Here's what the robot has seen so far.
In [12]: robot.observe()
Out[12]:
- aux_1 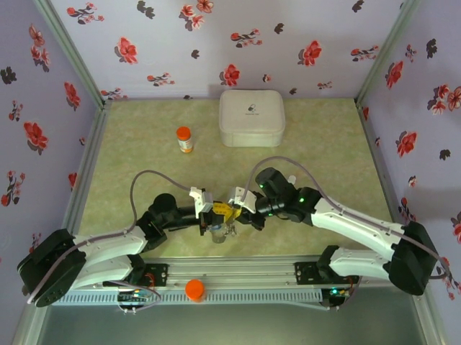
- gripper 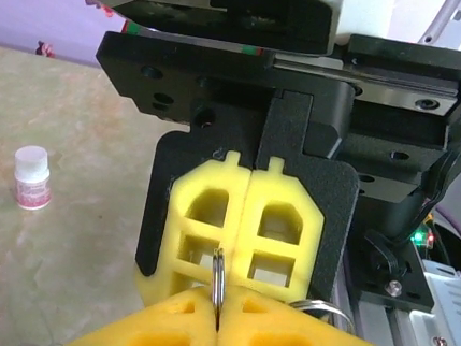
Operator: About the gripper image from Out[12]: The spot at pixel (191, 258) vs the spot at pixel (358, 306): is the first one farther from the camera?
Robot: Nope
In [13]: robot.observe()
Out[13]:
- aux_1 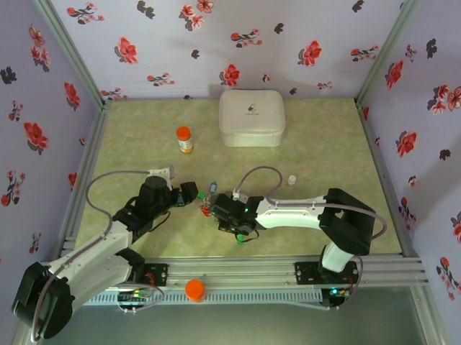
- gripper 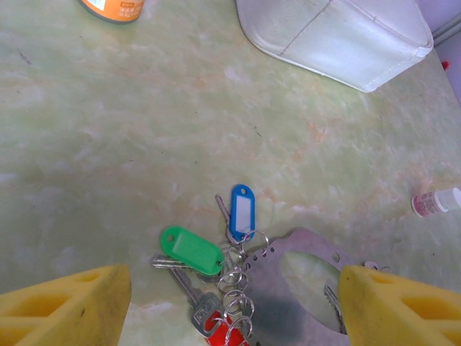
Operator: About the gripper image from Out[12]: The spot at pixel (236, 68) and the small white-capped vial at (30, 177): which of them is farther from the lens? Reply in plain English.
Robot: The more distant is the small white-capped vial at (30, 177).
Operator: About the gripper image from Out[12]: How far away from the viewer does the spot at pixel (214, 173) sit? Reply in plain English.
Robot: About 10.8cm from the camera.
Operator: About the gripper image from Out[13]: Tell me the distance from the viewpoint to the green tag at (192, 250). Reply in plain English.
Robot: I'd say 19.5cm.
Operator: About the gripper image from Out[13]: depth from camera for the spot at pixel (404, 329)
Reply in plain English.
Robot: The camera is 6.0cm from the spot at pixel (404, 329).
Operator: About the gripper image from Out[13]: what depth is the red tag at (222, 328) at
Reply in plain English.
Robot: Estimated at 19.0cm.
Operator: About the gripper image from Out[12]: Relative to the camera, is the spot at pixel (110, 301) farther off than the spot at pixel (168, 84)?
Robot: Yep
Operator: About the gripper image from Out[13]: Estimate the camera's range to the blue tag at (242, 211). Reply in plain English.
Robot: I'd estimate 23.0cm.
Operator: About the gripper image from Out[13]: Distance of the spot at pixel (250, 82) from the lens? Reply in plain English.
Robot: 29.8cm from the camera.
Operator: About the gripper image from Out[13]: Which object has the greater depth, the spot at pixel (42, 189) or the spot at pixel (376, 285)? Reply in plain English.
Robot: Probably the spot at pixel (42, 189).
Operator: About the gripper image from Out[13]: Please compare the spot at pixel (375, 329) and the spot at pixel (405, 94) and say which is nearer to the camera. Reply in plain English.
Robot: Looks like the spot at pixel (375, 329).
